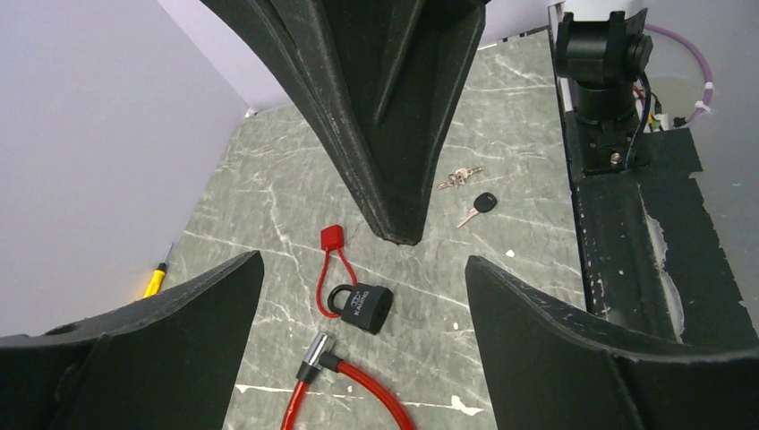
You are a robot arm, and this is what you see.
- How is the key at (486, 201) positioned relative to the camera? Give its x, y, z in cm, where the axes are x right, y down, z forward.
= (14.1, -2.1, 50.7)
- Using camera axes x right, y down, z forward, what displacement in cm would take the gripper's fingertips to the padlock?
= (-1.1, 9.5, 31.5)
